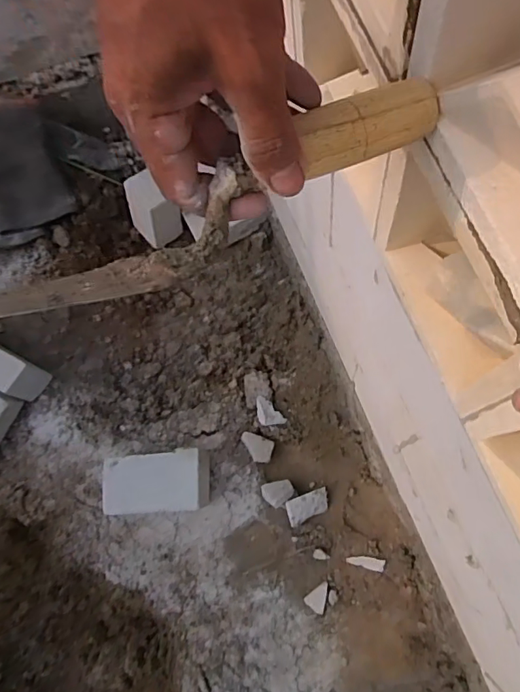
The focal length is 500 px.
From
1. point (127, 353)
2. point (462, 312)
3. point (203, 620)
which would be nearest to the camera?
point (462, 312)

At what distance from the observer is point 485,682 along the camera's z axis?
0.78m

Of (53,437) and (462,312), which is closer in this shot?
(462,312)

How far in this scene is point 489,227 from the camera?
0.844ft

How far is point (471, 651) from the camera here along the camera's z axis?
2.690 feet

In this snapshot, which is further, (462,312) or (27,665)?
(27,665)

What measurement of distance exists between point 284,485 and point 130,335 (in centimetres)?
51.1

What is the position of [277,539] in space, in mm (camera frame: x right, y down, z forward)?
(45, 387, 984)

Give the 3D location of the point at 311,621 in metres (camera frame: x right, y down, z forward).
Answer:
(0.106, 0.533, 0.938)

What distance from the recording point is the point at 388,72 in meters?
0.32

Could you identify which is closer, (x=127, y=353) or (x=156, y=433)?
(x=156, y=433)

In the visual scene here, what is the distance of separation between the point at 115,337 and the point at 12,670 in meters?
0.73

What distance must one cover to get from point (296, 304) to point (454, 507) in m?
0.67

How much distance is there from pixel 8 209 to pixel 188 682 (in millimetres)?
1061

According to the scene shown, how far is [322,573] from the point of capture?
96.5 centimetres

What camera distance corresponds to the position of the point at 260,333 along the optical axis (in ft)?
3.91

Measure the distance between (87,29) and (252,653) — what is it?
135.7 cm

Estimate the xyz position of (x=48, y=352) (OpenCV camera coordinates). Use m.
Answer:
(-0.440, 0.018, 1.169)

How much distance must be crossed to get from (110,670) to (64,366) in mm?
646

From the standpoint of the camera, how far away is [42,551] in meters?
1.14

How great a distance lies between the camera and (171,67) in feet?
0.63

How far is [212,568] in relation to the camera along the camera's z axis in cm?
99.7

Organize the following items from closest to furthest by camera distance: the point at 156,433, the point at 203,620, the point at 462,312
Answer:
1. the point at 462,312
2. the point at 203,620
3. the point at 156,433
